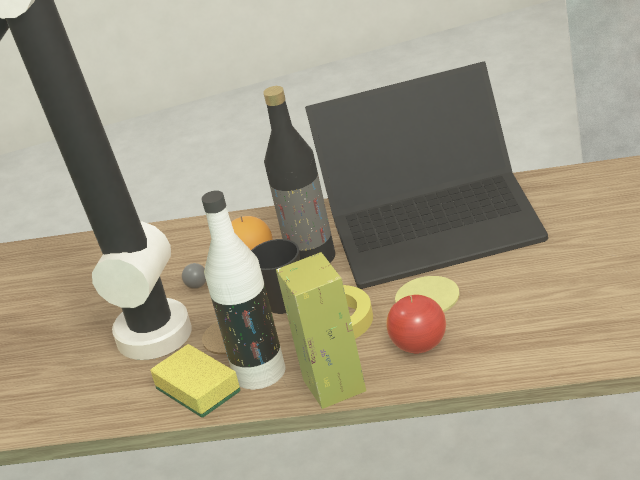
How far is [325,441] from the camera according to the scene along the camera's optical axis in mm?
3137

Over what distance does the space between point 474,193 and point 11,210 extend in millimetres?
2075

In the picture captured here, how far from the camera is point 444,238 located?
7.657ft

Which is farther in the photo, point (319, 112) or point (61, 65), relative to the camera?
point (319, 112)

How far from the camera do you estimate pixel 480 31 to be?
454.9cm

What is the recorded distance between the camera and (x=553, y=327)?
2.122 m

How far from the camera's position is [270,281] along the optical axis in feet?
7.307

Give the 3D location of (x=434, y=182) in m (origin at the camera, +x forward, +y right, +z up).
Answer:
(2.450, 0.186, 0.093)

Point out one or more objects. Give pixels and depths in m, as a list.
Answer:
- sponge (195, 380): 2.114 m
- bottle (295, 182): 2.261 m

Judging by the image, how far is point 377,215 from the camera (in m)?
2.422

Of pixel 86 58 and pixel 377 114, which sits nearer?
pixel 377 114

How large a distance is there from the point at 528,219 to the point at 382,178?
256 mm

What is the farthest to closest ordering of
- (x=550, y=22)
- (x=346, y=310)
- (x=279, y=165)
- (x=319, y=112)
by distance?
1. (x=550, y=22)
2. (x=319, y=112)
3. (x=279, y=165)
4. (x=346, y=310)

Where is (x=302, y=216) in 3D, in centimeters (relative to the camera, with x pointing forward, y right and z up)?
(229.4, -2.7, 3.6)

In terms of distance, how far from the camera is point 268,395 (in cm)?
211.5

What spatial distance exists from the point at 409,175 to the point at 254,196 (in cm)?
158.7

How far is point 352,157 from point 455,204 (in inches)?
7.23

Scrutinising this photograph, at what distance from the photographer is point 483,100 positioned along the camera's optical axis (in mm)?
2449
